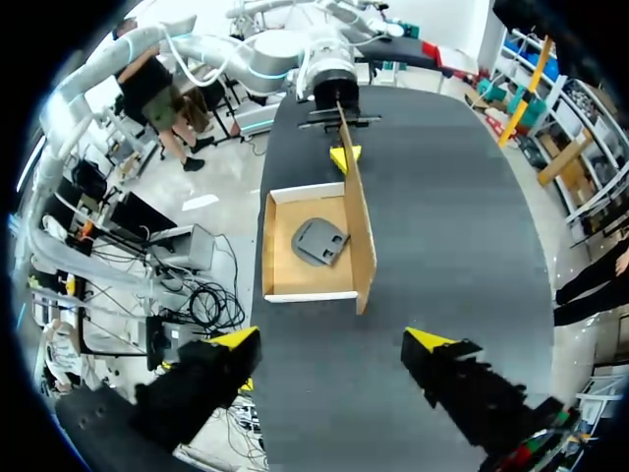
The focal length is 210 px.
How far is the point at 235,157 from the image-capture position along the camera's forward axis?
5.054 feet

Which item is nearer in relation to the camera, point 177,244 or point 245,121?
point 177,244

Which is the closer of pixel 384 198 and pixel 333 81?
pixel 333 81

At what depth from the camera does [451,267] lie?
33.2 cm

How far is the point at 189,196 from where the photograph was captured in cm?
147.0

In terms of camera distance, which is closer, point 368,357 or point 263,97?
point 368,357

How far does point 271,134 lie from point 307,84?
0.781ft

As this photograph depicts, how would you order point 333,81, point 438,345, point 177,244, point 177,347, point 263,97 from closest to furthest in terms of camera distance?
point 438,345
point 333,81
point 177,347
point 177,244
point 263,97

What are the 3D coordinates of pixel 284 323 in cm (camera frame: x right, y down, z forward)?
(-7.4, 12.1, 33.0)

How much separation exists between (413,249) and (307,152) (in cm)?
32.1

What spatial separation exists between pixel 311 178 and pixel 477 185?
0.398m

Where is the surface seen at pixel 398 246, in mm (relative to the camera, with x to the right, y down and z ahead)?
(126, -9, 355)

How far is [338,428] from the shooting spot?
25.9cm

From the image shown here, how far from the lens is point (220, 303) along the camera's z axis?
0.999 m

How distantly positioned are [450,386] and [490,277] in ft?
1.266

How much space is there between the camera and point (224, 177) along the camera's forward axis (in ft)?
4.822

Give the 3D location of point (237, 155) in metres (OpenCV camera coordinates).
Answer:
(-0.799, -0.841, 1.544)

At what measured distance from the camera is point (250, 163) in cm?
148.5

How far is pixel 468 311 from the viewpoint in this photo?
30.3cm

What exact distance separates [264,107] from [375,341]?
1.693 m

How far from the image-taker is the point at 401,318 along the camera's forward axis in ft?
1.033

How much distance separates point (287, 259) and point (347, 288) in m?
0.118

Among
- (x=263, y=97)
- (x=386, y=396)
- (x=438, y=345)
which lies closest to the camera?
(x=438, y=345)
